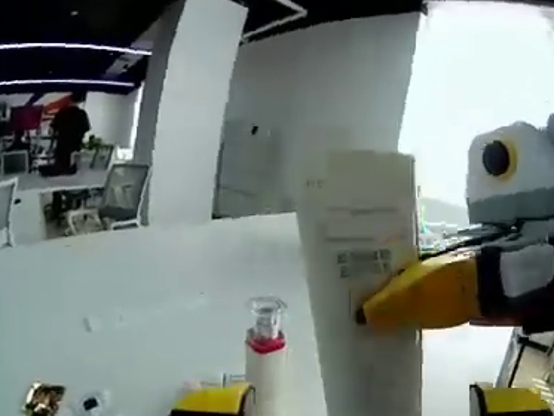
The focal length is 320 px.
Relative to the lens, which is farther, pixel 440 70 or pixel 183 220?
pixel 183 220

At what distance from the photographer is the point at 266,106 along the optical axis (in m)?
3.699

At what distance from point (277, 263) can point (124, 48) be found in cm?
511.1

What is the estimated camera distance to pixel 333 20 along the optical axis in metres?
2.995

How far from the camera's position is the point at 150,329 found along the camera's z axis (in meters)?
0.510

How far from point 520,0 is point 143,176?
3208 millimetres

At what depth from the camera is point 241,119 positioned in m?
3.882

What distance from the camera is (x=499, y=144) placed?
0.158m

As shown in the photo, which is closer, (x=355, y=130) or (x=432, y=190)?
(x=432, y=190)

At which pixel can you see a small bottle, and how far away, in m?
(265, 361), 0.304 m

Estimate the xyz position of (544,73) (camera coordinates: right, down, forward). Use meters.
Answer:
(1.891, -1.128, 1.558)

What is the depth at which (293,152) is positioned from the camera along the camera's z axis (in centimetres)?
335.6

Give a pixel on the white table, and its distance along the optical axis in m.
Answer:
(98,290), 0.617 m

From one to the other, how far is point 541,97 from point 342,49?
77.63 inches

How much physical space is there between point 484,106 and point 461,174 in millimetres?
601

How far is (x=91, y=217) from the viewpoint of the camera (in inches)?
84.62

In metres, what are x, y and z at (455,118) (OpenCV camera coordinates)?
(1.373, -0.768, 2.147)

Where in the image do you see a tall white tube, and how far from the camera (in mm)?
(361,335), 110 mm

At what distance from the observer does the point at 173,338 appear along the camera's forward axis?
0.492 meters

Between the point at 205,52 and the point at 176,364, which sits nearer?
the point at 176,364
